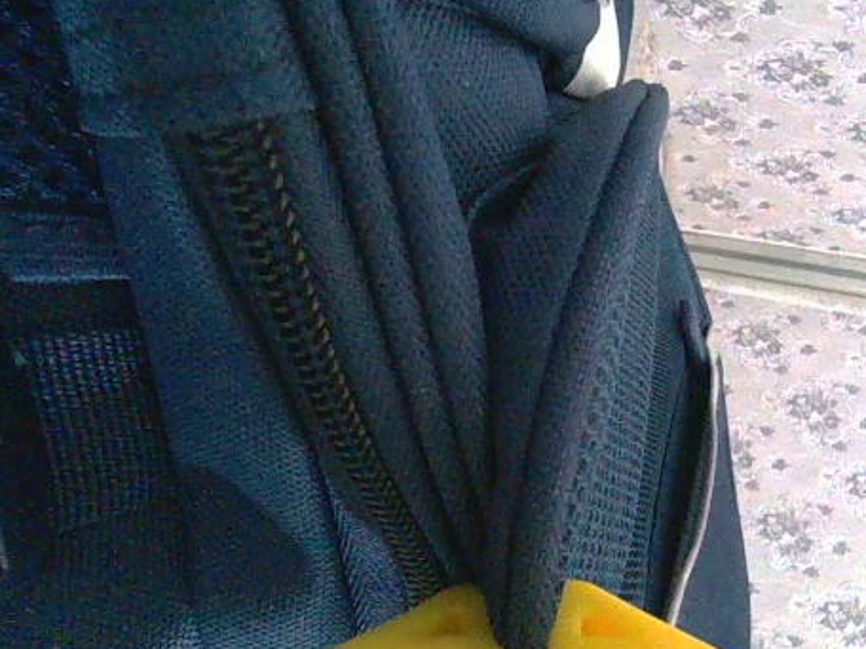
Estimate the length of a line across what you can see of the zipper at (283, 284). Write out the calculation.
Physical size ≈ 4.9 cm
Edge pixels: (224, 128), (376, 527)
Apparent size = √((376 - 224)² + (527 - 128)²) = 427 px
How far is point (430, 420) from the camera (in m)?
0.081
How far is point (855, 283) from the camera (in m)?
0.698
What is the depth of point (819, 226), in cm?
67.4
